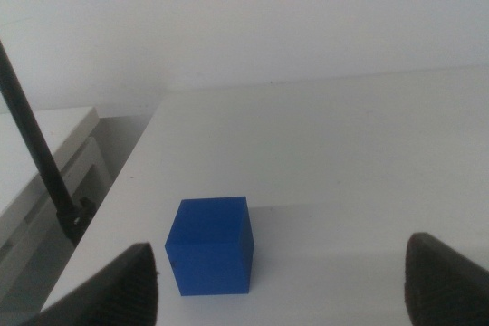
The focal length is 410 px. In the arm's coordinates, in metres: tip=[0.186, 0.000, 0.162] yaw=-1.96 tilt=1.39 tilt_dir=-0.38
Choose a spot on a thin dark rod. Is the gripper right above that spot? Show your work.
Thin dark rod: at (32, 136)
Spot straight below the gripper: below the image
Gap right in the image ≈ -0.241 m
Gap up in the image ≈ 0.269 m
Image right, in the arm's axes = (cos(yaw), sin(yaw)) = (cos(-1.96), sin(-1.96)) = (-0.379, -0.925)
Image up, in the arm's axes = (-sin(yaw), cos(yaw)) = (0.925, -0.379)
Move = gap right × image right + gap up × image up = -0.241 × (-0.379, -0.925) + 0.269 × (0.925, -0.379) = (0.340, 0.121) m
Target = tip + move = (0.186, 0.000) + (0.340, 0.121) = (0.526, 0.121) m
Distance to move = √(0.340² + 0.121²) = 0.361 m
Lined up (within 0.02 m)? 0.361 ≥ 0.02, so no
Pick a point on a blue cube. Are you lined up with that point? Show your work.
Blue cube: at (211, 244)
Spot straight below the gripper: below the image
Gap right in the image ≈ -0.046 m
Gap up in the image ≈ 0.102 m
Image right, in the arm's axes = (cos(yaw), sin(yaw)) = (cos(-1.96), sin(-1.96)) = (-0.379, -0.925)
Image up, in the arm's axes = (-sin(yaw), cos(yaw)) = (0.925, -0.379)
Move = gap right × image right + gap up × image up = -0.046 × (-0.379, -0.925) + 0.102 × (0.925, -0.379) = (0.112, 0.004) m
Target = tip + move = (0.186, 0.000) + (0.112, 0.004) = (0.298, 0.004) m
Distance to move = √(0.112² + 0.004²) = 0.112 m
Lined up (within 0.02 m)? 0.112 ≥ 0.02, so no
